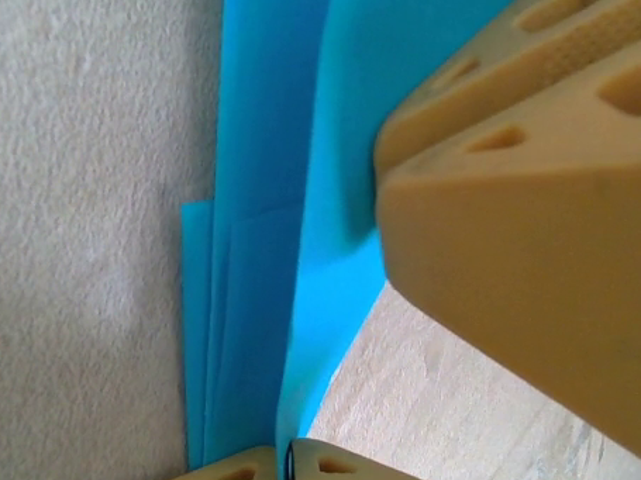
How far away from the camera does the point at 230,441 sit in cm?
8.2

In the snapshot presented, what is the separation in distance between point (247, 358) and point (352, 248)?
2.3 centimetres

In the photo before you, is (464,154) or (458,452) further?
(458,452)

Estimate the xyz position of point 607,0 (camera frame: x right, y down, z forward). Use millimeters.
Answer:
(32, -27, 64)

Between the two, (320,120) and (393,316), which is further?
(393,316)

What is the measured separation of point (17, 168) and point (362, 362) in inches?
2.80

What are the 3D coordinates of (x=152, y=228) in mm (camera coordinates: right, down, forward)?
(-22, -1, 71)

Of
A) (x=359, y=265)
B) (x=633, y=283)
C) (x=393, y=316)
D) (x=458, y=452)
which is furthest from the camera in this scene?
(x=458, y=452)

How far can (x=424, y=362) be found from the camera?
12.2 centimetres

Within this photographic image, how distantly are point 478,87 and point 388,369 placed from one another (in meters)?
0.06

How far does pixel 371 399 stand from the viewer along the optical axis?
110 mm

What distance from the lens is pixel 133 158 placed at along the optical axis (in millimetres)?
68

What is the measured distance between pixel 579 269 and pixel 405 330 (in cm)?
7.1

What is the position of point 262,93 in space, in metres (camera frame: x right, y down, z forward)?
(-0.008, -0.019, 0.073)

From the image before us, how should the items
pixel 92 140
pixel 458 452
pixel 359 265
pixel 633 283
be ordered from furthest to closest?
pixel 458 452 → pixel 359 265 → pixel 92 140 → pixel 633 283

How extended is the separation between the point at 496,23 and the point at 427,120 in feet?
0.07

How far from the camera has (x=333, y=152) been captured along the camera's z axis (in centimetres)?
7.5

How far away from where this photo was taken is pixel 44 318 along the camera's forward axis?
6.2 centimetres

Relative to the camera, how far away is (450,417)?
5.29 inches

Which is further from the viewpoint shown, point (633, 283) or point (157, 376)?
point (157, 376)

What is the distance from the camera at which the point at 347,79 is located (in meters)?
0.07

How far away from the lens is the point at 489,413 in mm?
149

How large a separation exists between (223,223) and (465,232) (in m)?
0.03
